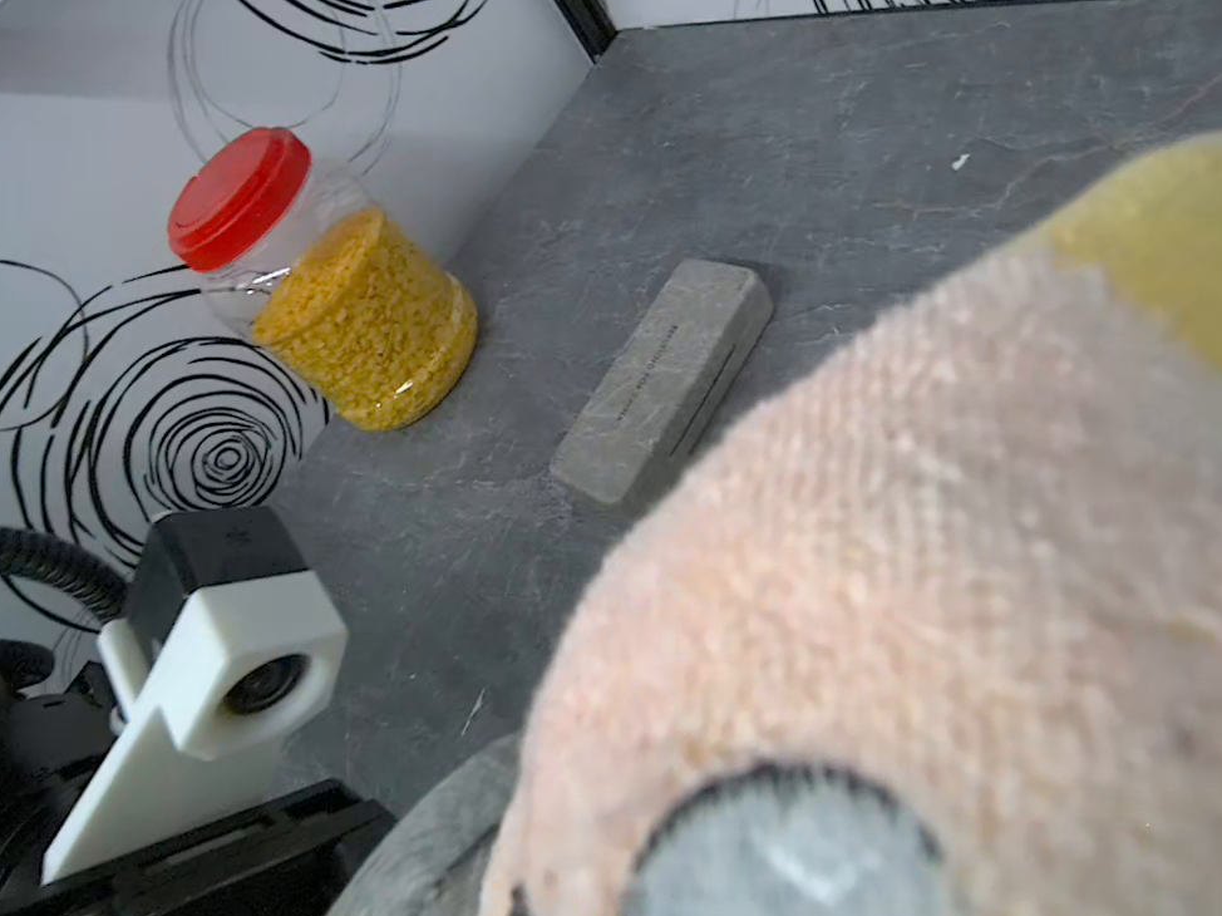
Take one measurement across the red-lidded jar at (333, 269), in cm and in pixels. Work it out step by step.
True span ≈ 12.3 cm
Edge pixels: (264, 347), (386, 211)
Span in pixels = √((386 − 264)² + (347 − 211)²) = 183 px
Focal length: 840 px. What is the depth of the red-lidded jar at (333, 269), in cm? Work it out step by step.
Distance from the camera = focal length × true span ÷ span in pixels = 840 × 12.3 ÷ 183 = 56.5 cm
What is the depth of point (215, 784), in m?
0.214
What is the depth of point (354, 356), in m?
0.608
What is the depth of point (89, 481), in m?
0.674
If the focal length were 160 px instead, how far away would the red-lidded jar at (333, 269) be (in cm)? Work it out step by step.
Distance from the camera = focal length × true span ÷ span in pixels = 160 × 12.3 ÷ 183 = 10.8 cm
